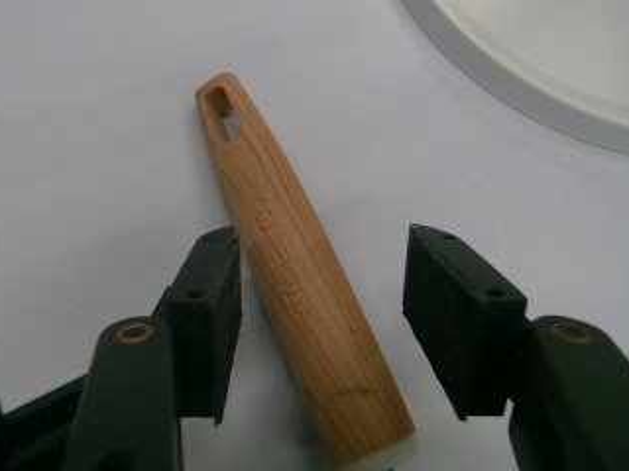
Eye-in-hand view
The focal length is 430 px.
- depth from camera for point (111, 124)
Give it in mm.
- About 137 mm
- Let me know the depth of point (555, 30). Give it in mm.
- About 186 mm
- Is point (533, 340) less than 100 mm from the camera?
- Yes
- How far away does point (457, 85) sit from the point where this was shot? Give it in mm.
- About 172 mm
